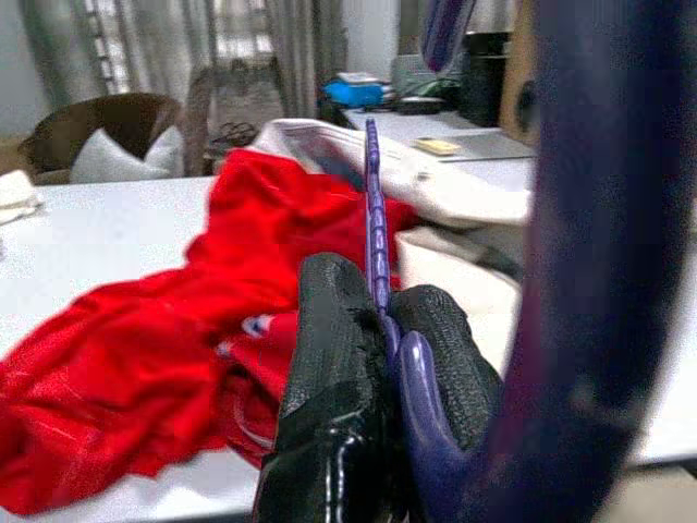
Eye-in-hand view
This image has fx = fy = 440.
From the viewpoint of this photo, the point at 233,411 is 26.5 centimetres away.
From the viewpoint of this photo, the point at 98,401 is 25.1 centimetres away.
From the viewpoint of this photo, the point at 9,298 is 45.4 centimetres away.
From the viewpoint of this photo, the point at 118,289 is 36.4 centimetres away.
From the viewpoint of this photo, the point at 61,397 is 24.8 centimetres away.
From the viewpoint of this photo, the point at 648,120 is 4.7 centimetres away.
